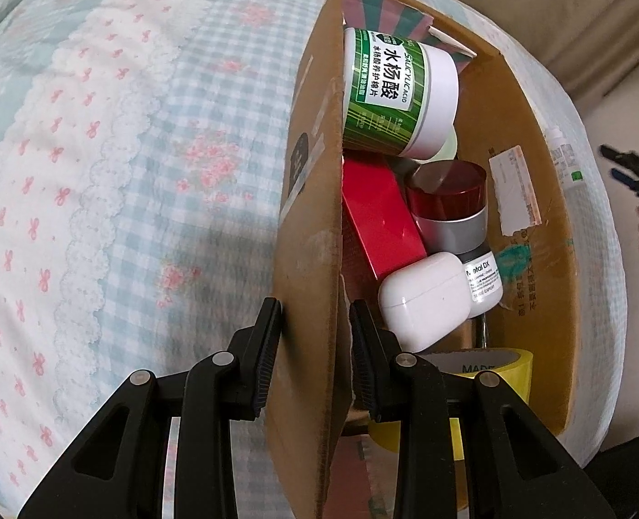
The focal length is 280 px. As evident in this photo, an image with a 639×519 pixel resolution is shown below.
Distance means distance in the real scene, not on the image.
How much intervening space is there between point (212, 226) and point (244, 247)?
0.077 feet

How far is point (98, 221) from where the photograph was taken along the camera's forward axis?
0.445 feet

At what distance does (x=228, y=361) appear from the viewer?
0.07 metres

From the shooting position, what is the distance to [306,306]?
0.290 feet

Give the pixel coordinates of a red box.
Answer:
[380,222]

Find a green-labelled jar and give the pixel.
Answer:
(390, 94)

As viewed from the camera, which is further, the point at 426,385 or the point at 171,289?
the point at 171,289

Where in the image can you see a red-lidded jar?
(449, 203)

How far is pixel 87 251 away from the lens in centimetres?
13.0

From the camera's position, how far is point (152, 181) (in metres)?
0.15

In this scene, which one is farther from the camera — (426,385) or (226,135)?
(226,135)

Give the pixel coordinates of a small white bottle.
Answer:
(482,283)

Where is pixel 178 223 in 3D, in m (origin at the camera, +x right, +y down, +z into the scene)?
(-0.085, -0.021, 0.154)

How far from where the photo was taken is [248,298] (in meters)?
0.16

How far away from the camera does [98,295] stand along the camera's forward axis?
5.07 inches

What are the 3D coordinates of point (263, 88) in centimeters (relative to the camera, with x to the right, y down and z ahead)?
(-4.4, -13.3, 18.7)

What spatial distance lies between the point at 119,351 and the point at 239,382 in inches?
4.47

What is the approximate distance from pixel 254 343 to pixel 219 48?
9.66 inches

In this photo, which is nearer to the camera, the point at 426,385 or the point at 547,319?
the point at 426,385

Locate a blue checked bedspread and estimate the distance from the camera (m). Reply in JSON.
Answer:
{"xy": [135, 186], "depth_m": 0.147}

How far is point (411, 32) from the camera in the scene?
15.2cm

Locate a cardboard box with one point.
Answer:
(312, 212)

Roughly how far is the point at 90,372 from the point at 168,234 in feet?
0.33
